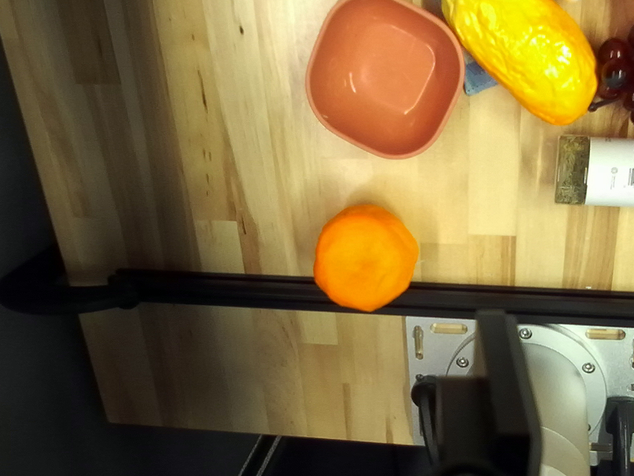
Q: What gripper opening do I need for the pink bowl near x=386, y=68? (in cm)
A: 9.6 cm
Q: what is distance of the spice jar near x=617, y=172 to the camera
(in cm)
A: 47.3 cm
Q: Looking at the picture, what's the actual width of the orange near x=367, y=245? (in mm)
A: 69 mm
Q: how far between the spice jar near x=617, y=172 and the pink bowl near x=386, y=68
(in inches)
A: 6.4 in
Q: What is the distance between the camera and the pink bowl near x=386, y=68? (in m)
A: 0.497 m
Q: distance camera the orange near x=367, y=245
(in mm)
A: 517 mm
